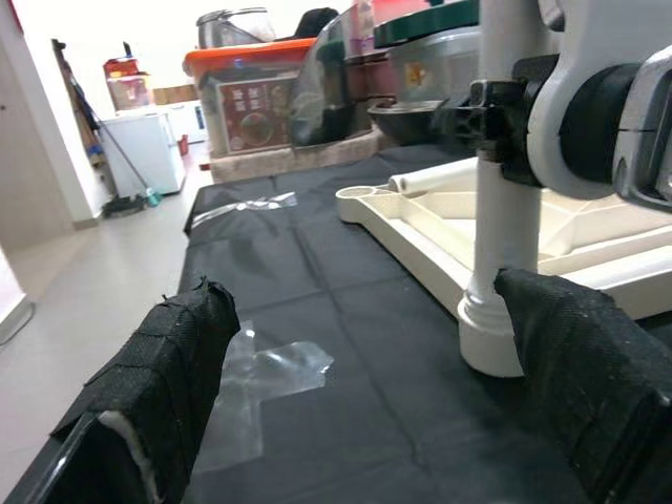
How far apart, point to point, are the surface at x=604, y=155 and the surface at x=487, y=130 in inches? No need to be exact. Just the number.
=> 2
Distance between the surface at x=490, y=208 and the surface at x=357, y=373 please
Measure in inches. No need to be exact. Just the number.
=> 6
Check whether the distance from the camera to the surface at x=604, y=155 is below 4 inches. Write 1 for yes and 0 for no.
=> 0
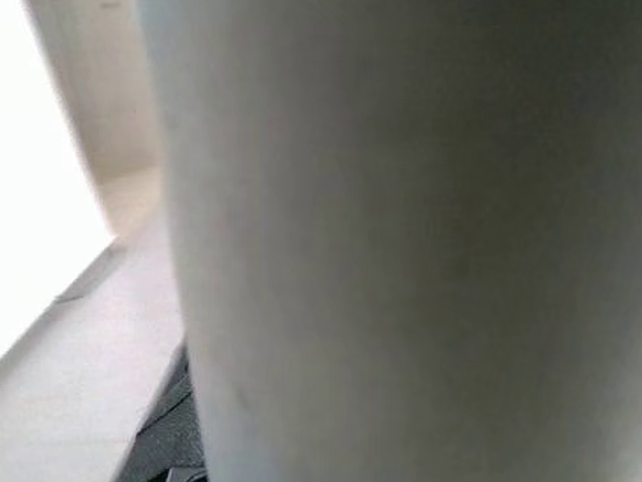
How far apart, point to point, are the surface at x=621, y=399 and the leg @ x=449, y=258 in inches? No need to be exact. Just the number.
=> 1
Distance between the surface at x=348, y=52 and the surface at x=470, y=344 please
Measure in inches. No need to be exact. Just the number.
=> 1
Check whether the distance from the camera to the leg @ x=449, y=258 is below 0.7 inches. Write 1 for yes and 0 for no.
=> 0
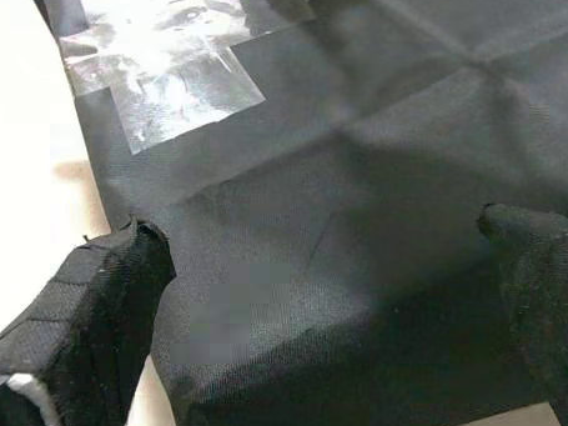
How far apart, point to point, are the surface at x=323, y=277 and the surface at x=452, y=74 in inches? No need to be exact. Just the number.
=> 5
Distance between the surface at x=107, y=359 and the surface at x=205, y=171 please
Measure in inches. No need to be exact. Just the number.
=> 6
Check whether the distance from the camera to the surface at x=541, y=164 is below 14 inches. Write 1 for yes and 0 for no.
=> 1
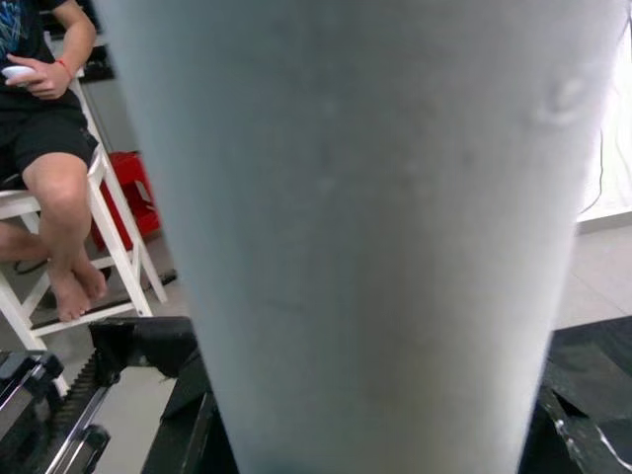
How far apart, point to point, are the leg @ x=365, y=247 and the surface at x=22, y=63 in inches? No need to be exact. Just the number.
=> 46
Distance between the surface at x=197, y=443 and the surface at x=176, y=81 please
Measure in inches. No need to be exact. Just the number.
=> 2
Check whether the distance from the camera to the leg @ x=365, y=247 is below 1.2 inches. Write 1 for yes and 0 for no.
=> 0
